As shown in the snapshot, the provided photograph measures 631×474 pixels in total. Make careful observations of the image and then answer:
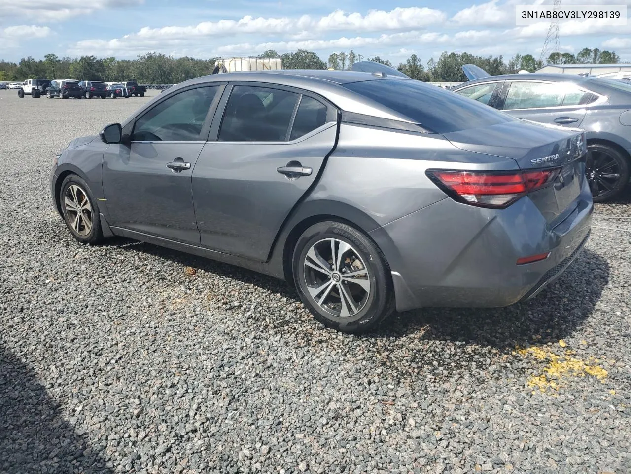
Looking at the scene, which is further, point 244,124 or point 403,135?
point 244,124

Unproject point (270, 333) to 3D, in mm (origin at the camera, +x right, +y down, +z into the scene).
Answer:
(-297, 639, 3568)

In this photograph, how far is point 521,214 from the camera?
2.88 m

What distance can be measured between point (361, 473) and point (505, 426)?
2.54 ft

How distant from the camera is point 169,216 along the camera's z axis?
4.27 m

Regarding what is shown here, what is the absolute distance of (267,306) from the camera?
395cm

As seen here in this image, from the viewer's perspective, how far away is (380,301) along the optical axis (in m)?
3.25

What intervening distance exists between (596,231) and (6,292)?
5.55 m

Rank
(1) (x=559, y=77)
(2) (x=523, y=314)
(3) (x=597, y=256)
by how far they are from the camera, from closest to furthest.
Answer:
1. (2) (x=523, y=314)
2. (3) (x=597, y=256)
3. (1) (x=559, y=77)

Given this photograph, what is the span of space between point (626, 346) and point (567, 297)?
0.69 m

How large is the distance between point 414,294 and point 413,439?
2.89ft

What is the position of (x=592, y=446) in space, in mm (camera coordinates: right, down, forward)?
(1253, 947, 2422)

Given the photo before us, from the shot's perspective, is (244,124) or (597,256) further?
(597,256)

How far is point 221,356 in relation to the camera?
329cm

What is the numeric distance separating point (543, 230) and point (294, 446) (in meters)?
1.77

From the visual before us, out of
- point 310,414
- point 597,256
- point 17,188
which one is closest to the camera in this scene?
point 310,414

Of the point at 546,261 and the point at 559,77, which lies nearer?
the point at 546,261

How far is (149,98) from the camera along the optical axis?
48.8 m

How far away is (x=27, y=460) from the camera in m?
2.44

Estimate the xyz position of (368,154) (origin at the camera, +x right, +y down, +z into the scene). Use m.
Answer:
(0.31, -0.49, 3.16)

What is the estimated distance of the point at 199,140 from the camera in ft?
13.4

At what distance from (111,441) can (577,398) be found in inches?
92.5

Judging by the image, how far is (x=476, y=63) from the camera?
2785 inches
